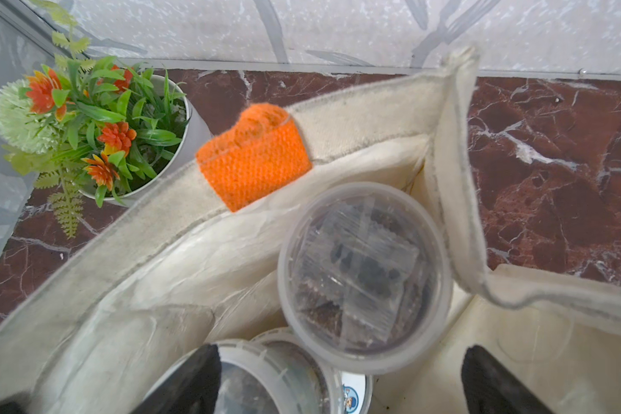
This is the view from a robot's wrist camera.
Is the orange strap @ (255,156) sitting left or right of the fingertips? Left
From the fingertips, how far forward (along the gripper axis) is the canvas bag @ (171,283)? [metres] 0.045 metres
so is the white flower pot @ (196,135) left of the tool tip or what Yes
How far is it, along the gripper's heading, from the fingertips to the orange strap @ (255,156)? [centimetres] 3.7 centimetres
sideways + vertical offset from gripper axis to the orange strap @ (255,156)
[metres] Left by 0.031 metres, up by 0.053 metres
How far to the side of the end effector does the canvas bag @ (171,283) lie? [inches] Left by 3.3 inches
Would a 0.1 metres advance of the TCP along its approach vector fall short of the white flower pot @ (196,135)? Yes
